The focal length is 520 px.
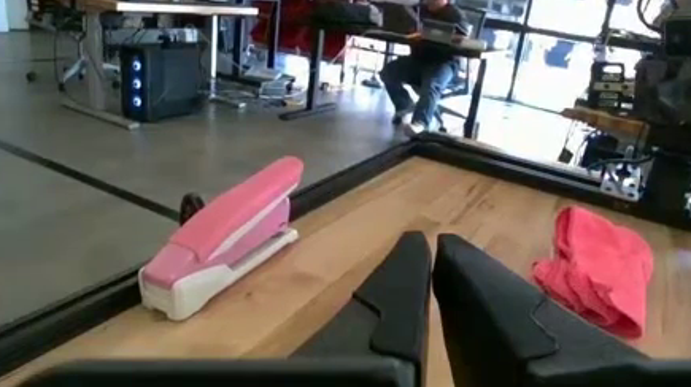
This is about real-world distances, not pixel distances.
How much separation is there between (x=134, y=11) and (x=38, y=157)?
0.964 meters

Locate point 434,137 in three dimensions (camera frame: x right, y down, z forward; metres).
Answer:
(0.149, -0.094, 0.842)

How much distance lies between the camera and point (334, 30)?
3.828 meters

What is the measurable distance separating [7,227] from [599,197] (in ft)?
6.951

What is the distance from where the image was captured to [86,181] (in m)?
2.497

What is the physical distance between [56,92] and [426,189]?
12.847 ft

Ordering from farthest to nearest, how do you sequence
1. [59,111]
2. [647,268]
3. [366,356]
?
[59,111], [647,268], [366,356]

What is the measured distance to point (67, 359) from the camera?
0.339m

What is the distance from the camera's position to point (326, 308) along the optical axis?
41.2cm

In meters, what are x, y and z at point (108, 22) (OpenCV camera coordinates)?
(-1.455, -1.059, 3.249)

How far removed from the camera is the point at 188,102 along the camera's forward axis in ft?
12.099

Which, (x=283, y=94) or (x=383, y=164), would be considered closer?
(x=383, y=164)

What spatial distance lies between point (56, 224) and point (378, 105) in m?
2.995

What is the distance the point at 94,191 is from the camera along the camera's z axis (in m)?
2.419

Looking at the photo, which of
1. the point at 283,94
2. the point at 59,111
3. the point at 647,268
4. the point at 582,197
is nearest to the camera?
the point at 647,268

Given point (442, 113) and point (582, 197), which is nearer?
point (582, 197)

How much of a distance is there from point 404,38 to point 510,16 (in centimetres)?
110.0

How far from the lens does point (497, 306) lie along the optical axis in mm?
70

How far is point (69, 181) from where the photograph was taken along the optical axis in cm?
248.2

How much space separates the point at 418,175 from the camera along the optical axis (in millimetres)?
718

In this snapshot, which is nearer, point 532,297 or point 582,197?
point 532,297

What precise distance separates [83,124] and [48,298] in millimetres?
1878

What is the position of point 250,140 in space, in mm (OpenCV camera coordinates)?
(-596, -341, 3316)
